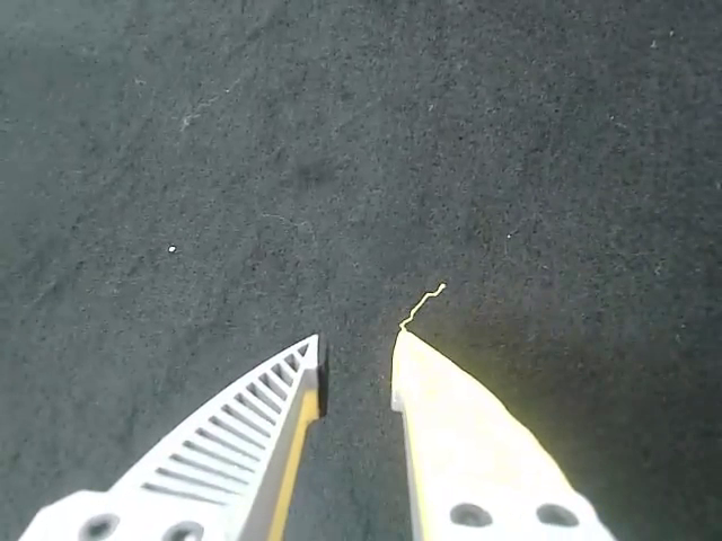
| 3D distance between the point at (20, 392) and the point at (663, 160) (inches) | 9 |
| range to the point at (353, 395) (inches) | 7 |
| depth reading for the point at (20, 392) (inches) | 8 |
| the point at (382, 85) farther than the point at (652, 502) by (inches) | 2 |
| the point at (663, 160) distance from lens (inches) | 6 |
